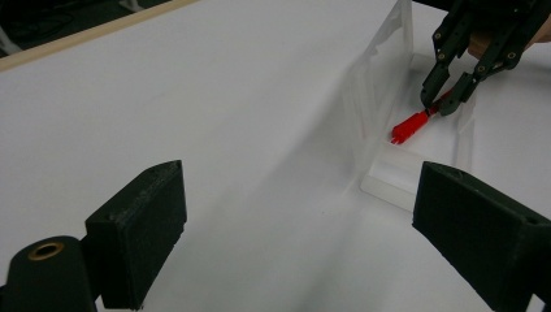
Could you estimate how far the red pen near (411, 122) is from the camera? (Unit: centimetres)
The red pen near (411, 122) sits about 26.0 centimetres away.
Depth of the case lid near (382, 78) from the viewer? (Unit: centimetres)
Its depth is about 23.7 centimetres.
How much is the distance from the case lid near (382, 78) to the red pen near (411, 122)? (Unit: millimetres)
Around 55 millimetres, point to point.
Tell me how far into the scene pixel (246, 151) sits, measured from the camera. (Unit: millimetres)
Maybe 245 millimetres.
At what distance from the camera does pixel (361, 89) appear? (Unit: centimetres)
Pixel (361, 89) sits about 19.3 centimetres away.
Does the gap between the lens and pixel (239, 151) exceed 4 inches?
yes
